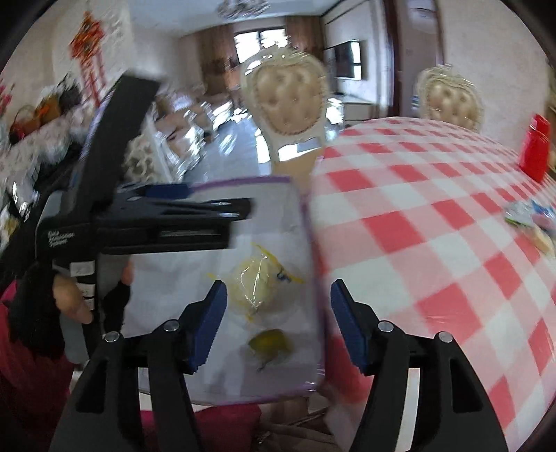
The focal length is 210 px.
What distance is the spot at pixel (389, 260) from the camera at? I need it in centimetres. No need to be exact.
About 18 centimetres from the camera.

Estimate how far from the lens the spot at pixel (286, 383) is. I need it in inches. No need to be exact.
The camera is 8 inches from the spot at pixel (286, 383).

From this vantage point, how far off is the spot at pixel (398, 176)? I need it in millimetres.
Roughly 295 millimetres from the viewpoint.

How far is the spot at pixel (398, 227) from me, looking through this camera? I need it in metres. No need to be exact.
The spot at pixel (398, 227) sits about 0.21 metres away.

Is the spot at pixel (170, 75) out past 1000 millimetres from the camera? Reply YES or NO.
YES

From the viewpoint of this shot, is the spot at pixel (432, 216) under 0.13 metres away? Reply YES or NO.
NO

